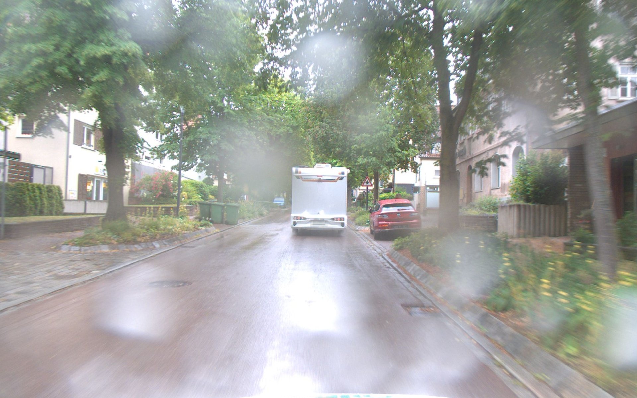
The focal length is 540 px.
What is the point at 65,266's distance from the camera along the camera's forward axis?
37.1 ft

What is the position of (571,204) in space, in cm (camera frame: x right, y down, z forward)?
(880, 30, 1905)

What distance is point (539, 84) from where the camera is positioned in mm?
11460

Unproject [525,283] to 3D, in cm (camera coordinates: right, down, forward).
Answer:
(250, 104, 665)

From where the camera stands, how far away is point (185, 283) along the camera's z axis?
31.3 ft

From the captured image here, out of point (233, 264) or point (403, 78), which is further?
point (403, 78)

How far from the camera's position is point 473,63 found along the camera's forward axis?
12.4 meters

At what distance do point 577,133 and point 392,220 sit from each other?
268 inches

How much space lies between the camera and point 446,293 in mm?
8493

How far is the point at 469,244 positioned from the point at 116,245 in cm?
932

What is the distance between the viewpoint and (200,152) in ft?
101

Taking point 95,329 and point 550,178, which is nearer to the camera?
point 95,329

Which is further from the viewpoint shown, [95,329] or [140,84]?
[140,84]

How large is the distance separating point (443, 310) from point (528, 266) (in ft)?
4.54

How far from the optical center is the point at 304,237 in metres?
20.7

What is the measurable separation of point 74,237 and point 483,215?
622 inches

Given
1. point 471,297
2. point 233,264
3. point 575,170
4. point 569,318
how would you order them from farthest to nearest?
point 575,170, point 233,264, point 471,297, point 569,318

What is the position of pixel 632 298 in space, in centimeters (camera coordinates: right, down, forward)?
(262, 83, 455)

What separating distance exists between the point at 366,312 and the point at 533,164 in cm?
1467

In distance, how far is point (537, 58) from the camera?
11069 millimetres

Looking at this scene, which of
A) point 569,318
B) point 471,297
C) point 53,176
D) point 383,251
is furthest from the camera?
point 53,176

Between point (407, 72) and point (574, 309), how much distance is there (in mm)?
12292

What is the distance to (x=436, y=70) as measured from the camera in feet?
40.1
